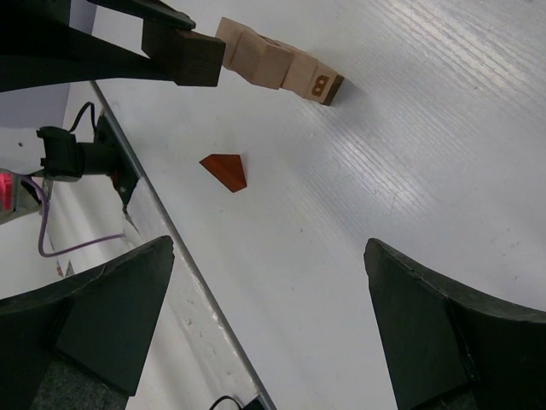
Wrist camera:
Q1. To line the gripper up with the dark brown block at (190, 55) along the image's horizontal axis, should it move left or right?
A. right
B. left
A1. B. left

Q2. Is the perpendicular distance from the light tan block at (260, 60) to the gripper's pointing axis greater than 1 inch?
A. Yes
B. No
A2. B. No

